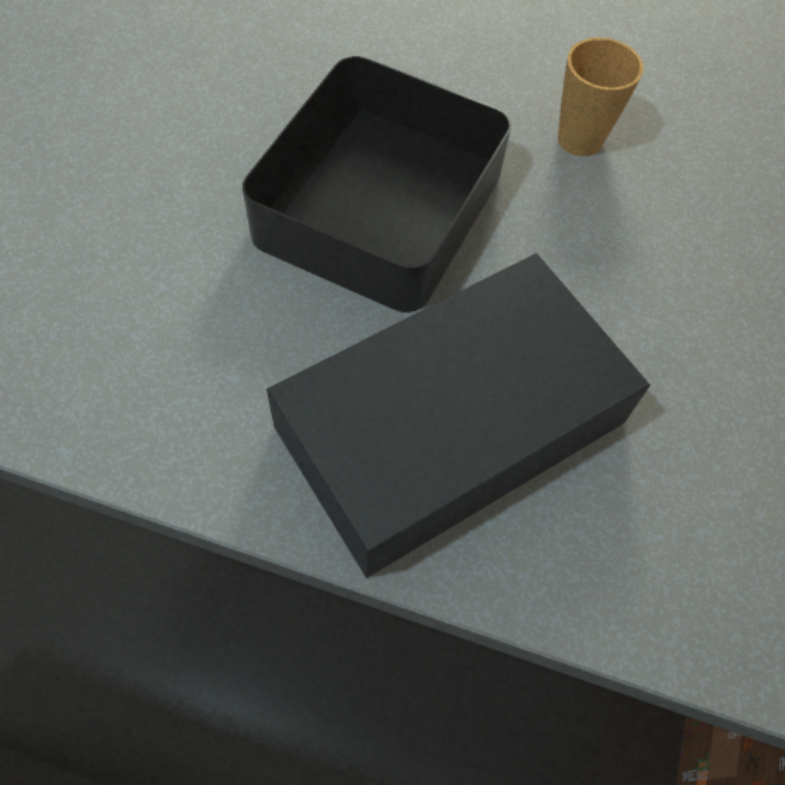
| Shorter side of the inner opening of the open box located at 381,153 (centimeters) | 15.5 |
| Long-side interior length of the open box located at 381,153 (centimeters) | 17.7 |
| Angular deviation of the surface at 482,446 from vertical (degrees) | 90 |
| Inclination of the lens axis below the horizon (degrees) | 62 |
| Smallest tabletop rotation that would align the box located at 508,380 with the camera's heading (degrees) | 53 |
